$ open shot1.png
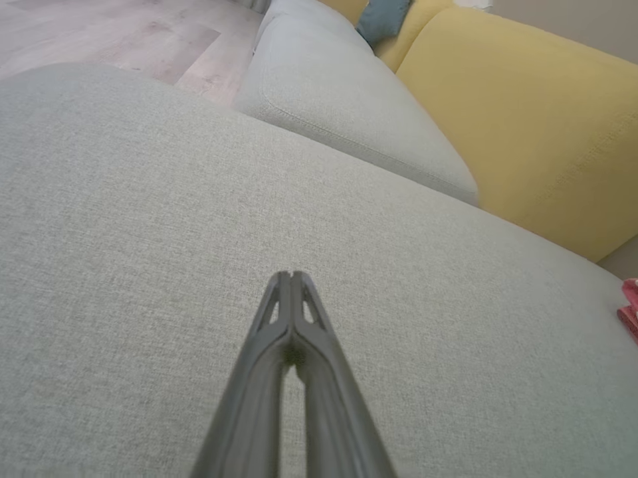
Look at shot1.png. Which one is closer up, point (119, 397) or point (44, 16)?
Point (119, 397).
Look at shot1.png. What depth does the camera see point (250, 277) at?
8.5 in.
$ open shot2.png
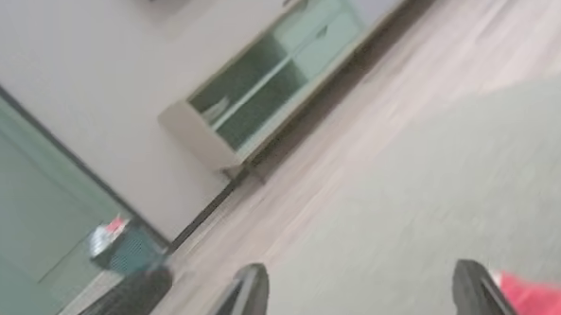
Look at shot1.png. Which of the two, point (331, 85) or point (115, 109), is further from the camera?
Point (331, 85).
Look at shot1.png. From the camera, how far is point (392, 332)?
9.3 in.
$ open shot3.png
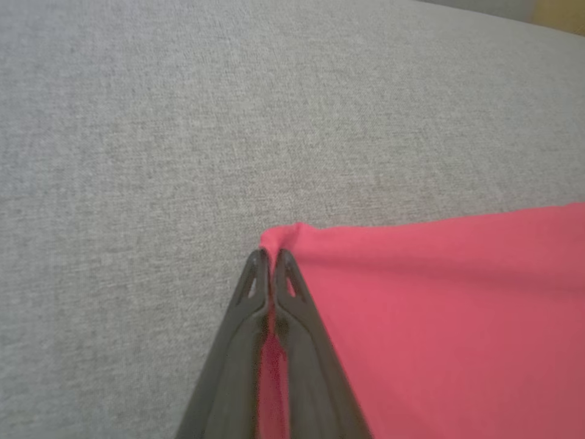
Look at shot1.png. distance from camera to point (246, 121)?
16.1 in.
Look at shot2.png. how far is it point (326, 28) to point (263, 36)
13.4 in.
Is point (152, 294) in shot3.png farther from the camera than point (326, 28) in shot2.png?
No.
